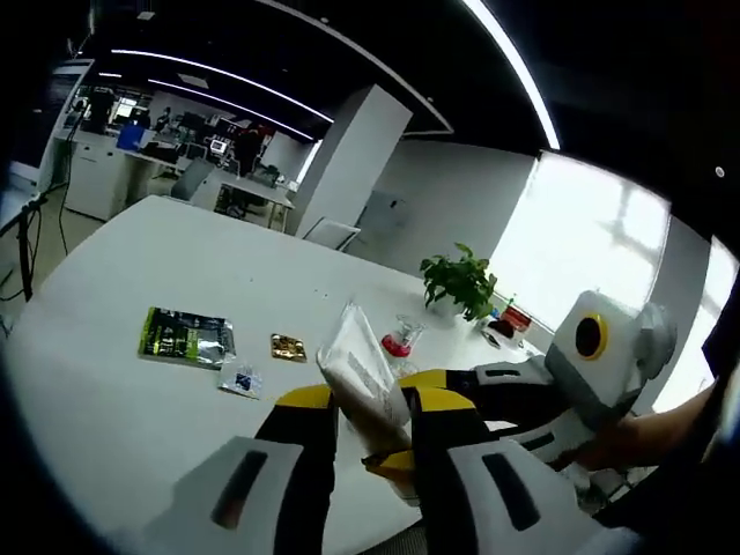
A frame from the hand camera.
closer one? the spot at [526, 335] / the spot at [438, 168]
spot at [526, 335]

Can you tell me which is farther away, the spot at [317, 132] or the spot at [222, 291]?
spot at [317, 132]

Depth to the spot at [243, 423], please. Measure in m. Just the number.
0.23

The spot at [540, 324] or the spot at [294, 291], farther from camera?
spot at [540, 324]

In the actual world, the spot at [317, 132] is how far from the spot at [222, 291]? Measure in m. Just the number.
6.07

